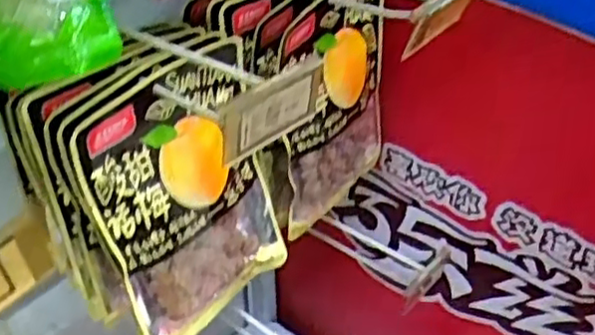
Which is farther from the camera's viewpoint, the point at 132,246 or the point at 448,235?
the point at 448,235

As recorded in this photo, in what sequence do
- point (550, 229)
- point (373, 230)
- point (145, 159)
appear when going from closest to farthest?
1. point (145, 159)
2. point (550, 229)
3. point (373, 230)

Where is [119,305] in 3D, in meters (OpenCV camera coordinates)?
(-0.161, 0.125, 0.613)

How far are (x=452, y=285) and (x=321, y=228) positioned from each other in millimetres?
213

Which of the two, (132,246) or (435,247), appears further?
(435,247)

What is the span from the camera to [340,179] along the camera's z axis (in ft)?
2.50

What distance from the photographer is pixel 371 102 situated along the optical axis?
0.76 metres

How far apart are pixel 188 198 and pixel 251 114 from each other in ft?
0.57

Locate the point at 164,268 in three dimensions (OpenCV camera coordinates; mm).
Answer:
(-109, 83, 560)

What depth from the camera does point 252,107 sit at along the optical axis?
39.5 centimetres

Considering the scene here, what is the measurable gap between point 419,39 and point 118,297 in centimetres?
34.4

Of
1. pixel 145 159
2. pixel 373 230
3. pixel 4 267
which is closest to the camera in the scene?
pixel 4 267

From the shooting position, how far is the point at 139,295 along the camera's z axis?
557mm

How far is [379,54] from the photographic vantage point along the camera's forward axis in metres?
0.75

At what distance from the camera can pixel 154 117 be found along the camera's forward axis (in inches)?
20.32

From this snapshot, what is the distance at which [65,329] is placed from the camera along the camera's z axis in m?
0.89

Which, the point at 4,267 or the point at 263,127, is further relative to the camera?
the point at 263,127

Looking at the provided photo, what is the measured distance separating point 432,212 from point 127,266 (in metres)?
0.47

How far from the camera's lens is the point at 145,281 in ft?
1.82

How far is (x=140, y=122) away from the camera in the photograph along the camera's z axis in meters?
0.51

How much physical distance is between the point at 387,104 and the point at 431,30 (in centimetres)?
26.8

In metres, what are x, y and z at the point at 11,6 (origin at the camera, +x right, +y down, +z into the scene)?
(-0.165, -0.093, 0.387)

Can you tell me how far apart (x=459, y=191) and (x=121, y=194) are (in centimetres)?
46.4
